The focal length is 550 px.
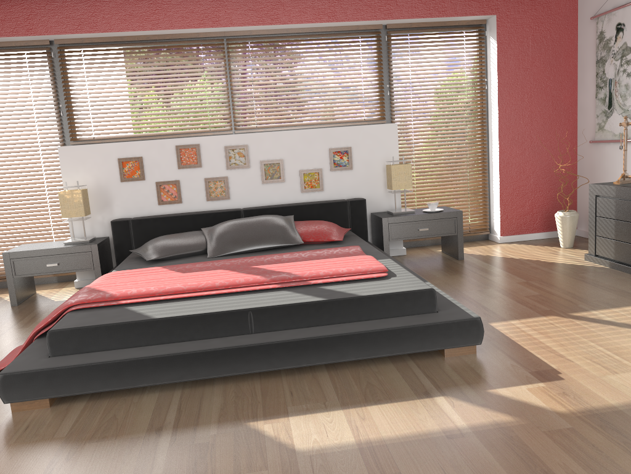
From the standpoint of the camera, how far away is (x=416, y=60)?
203 inches

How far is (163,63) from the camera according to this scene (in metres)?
4.80

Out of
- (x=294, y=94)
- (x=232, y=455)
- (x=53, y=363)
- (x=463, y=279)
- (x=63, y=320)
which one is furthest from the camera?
(x=294, y=94)

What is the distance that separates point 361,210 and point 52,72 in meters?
2.92

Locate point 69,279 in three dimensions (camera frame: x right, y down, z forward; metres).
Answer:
(-2.24, 0.39, 4.99)

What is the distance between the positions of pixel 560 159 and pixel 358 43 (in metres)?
2.23

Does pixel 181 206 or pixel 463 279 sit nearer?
pixel 463 279

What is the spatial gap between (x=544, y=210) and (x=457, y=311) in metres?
3.08

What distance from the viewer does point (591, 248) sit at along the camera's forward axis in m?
4.28

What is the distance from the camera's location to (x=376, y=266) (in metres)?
3.07

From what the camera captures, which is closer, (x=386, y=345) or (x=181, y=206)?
(x=386, y=345)

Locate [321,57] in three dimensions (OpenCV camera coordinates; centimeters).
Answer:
(6, -165, 503)

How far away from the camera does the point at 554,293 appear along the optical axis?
3530mm

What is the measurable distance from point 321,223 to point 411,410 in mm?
2333

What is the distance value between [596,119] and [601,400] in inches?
140

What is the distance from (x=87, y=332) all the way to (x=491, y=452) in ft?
5.87

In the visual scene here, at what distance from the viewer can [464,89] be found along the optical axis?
5.21 metres

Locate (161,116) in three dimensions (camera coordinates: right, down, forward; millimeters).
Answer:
(-1375, -1067, 4866)

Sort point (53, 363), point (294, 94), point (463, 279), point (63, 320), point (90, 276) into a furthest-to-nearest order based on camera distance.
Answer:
1. point (294, 94)
2. point (90, 276)
3. point (463, 279)
4. point (63, 320)
5. point (53, 363)

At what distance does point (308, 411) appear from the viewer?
219cm

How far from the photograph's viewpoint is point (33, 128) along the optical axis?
188 inches

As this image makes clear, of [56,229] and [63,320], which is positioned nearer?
[63,320]

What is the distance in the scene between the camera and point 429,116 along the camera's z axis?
207 inches
